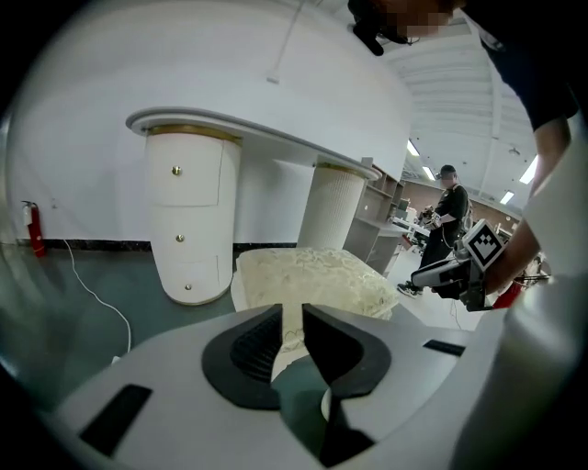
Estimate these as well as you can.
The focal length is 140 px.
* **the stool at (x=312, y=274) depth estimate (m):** 0.28
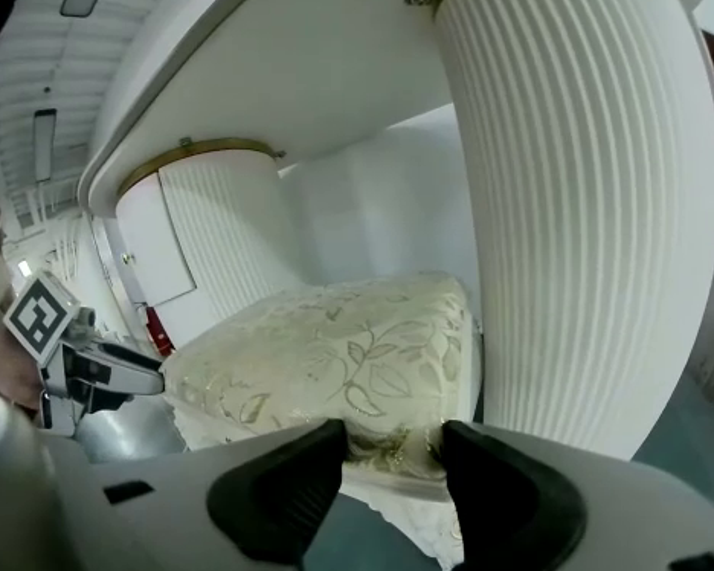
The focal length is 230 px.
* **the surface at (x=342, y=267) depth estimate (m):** 0.77
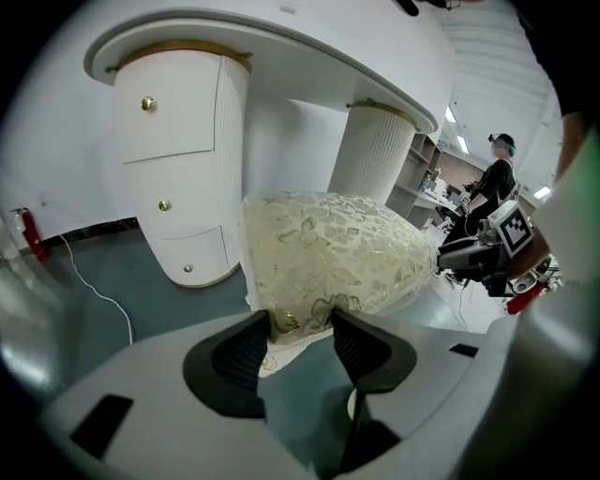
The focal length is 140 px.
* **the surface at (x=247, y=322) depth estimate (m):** 0.08
